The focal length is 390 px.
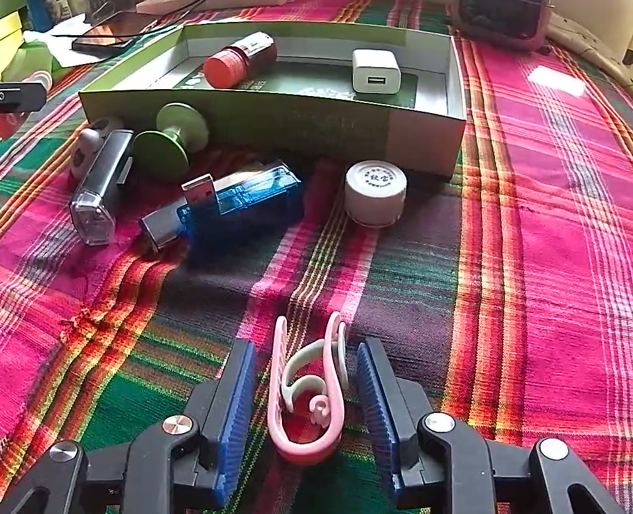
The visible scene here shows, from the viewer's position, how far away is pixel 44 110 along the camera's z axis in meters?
0.29

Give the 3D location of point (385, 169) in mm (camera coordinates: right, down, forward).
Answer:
(31, -39, 167)

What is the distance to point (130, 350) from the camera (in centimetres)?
13.0

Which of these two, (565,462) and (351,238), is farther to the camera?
(351,238)

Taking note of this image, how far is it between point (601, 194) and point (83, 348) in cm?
28.0

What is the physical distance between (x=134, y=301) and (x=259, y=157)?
10.3 cm

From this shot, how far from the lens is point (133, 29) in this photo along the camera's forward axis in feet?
1.30

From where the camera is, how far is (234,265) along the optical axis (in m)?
0.16

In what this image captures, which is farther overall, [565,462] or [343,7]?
[343,7]

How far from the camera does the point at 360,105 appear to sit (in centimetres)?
17.4

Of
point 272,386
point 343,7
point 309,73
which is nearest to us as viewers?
point 272,386

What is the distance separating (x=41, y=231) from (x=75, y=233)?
28mm

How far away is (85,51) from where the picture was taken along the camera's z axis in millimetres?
348

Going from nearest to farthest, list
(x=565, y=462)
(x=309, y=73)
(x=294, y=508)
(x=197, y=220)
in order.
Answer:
1. (x=565, y=462)
2. (x=294, y=508)
3. (x=197, y=220)
4. (x=309, y=73)

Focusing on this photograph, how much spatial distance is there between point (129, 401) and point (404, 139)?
6.57 inches

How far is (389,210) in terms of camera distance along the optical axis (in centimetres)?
16.1

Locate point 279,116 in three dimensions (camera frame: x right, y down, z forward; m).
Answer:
(-0.019, -0.072, 0.189)

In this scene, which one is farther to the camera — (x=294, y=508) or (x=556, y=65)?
(x=556, y=65)

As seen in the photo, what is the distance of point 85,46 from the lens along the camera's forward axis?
344 mm

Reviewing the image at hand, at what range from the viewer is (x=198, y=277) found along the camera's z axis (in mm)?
151

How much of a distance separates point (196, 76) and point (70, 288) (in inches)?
8.38

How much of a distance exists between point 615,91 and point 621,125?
11.8 centimetres

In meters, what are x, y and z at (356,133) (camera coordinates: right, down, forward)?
(0.020, -0.062, 0.186)
